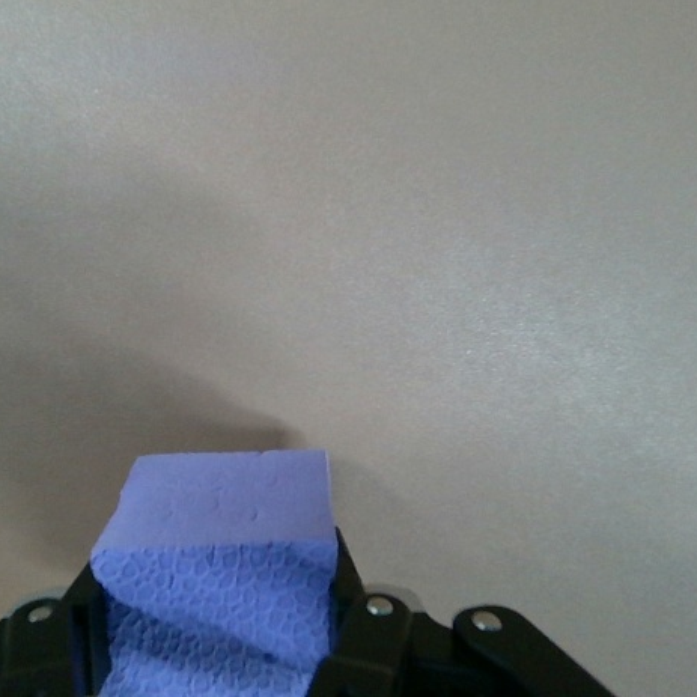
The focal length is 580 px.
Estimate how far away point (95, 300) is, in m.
0.198
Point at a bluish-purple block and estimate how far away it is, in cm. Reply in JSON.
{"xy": [216, 554], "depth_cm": 13.0}
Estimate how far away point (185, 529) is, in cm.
13.6
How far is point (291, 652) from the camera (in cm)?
13.0
